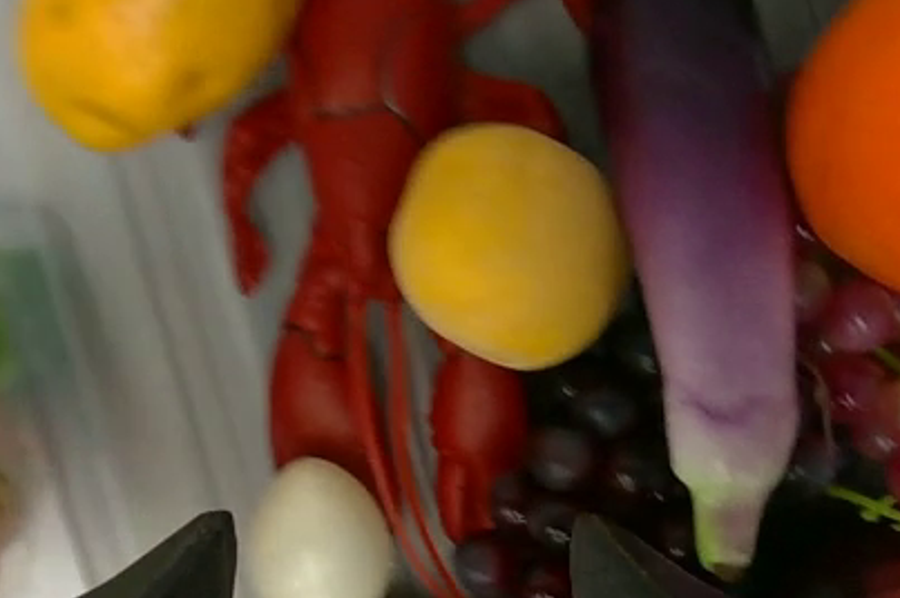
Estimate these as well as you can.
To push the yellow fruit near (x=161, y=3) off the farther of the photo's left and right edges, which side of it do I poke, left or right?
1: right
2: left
2
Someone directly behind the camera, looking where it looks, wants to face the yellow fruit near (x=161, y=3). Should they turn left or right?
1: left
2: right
1
